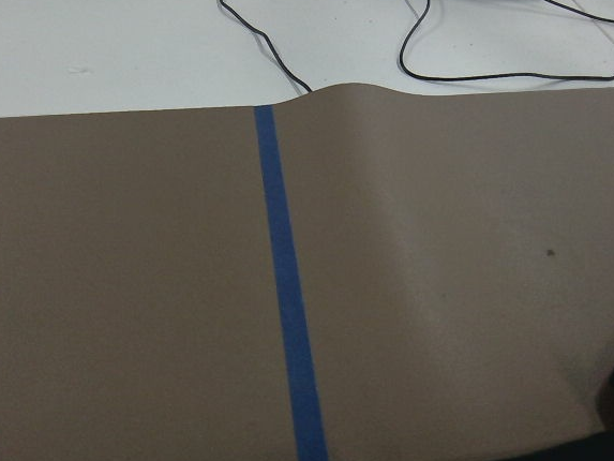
Input: Estimate how far from the lens the spot at pixel (56,314) is. [m] Reply in plain English.
Output: The picture puts the spot at pixel (56,314) at a depth of 0.197 meters.
Input: Find the distance between the spot at pixel (567,233) and the camera. [m] Reply in plain English.
Output: From the viewpoint of this photo, the spot at pixel (567,233) is 0.234 meters away.
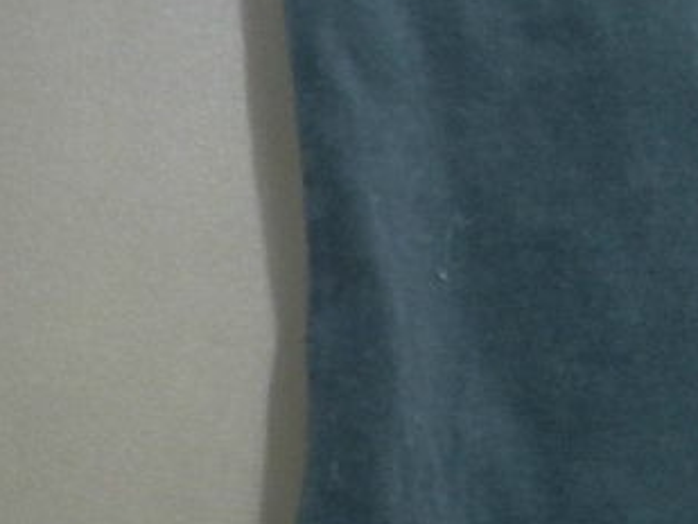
Input: Estimate how far from the lens the spot at pixel (419,222) is. [m] Reply in plain English.
Output: The picture puts the spot at pixel (419,222) at a depth of 0.175 meters.
Input: Find the distance between the spot at pixel (46,459) and the camera. [m] Reply in plain English.
Output: From the viewpoint of this photo, the spot at pixel (46,459) is 0.149 meters away.
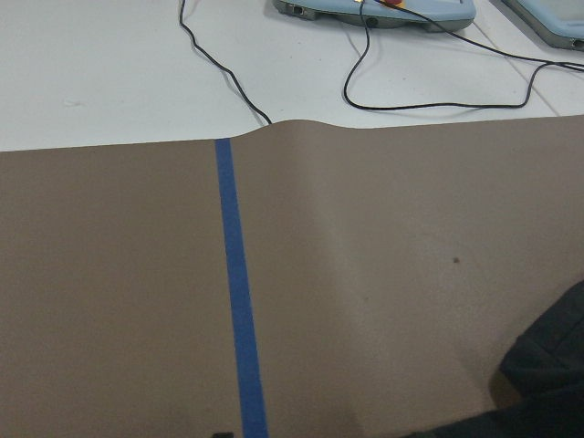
Input: Estimate how far from the lens the spot at pixel (203,344) is. [m] Reply in plain English.
Output: The picture puts the spot at pixel (203,344) at a depth of 0.197 meters.
Input: Find the distance between the spot at pixel (43,270) and the camera. [m] Reply in plain English.
Output: From the viewpoint of this photo, the spot at pixel (43,270) is 0.217 meters away.
